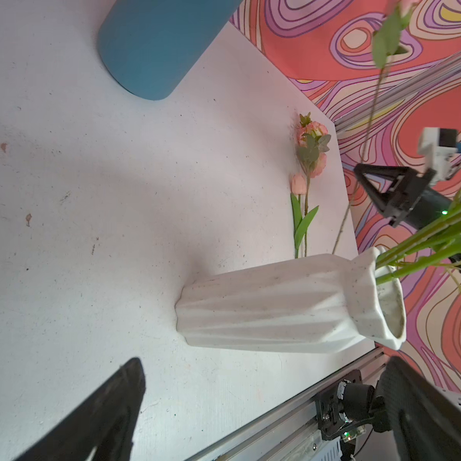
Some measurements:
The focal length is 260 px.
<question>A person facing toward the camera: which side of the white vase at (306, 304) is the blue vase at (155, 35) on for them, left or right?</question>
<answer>right</answer>
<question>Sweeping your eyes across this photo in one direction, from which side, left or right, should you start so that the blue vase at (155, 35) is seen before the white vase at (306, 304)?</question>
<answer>left</answer>
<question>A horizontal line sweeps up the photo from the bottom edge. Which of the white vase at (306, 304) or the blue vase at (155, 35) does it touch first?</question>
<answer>the white vase</answer>
